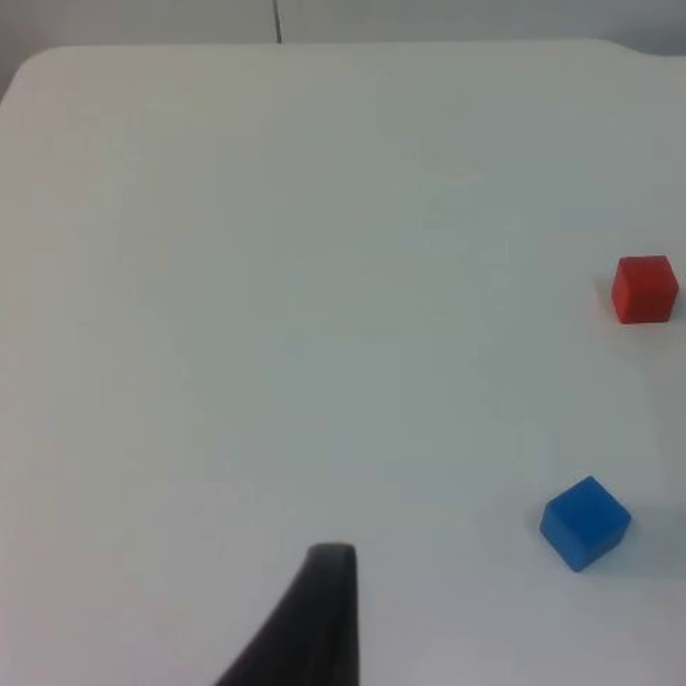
If the small blue cube near (584,523) were pushed sideways toward the image's middle, would it go left or right?
1: right
2: left
=> 2: left
Where should a text box go to avoid covering the small red block near (645,287), left or right?
1: right
2: left
=> 2: left
If you crop this photo from the bottom edge upward, is the small red block near (645,287) the last of the two to be cut away, compared with the small blue cube near (584,523)?
1: yes
2: no
=> 1: yes
Sliding a ruler held flat across the picture from its top edge downward, which of the small red block near (645,287) or the small blue cube near (584,523) does the ruler reach first?
1: the small red block
2: the small blue cube
=> 1: the small red block
